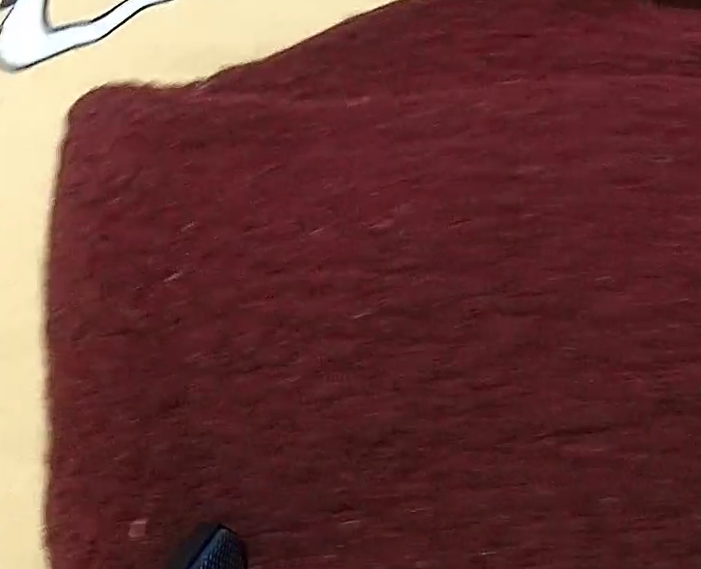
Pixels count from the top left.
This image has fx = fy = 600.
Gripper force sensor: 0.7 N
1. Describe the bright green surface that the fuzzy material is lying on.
The surface under the fuzzy material is pale yellow or cream, not bright green.
2. Find out if the point at (x=275, y=516) is farther than 15 centimetres from the camera
No
3. Guess how far the spot at (x=584, y=303) is from the lens. Give it in centimetres. Leave out the unit.
11.0
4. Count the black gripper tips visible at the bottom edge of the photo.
Just one
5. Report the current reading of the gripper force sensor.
0.7 N
6. dist the point at (x=59, y=389) to the spot at (x=584, y=303) (centimetres)? Leave out the unit.
12.6
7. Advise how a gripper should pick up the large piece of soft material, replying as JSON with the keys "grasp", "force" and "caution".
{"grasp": "pinch a fold or an edge of the material", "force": "gentle but firm enough to stop it slipping", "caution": "lift slowly so it does not snag or drag"}
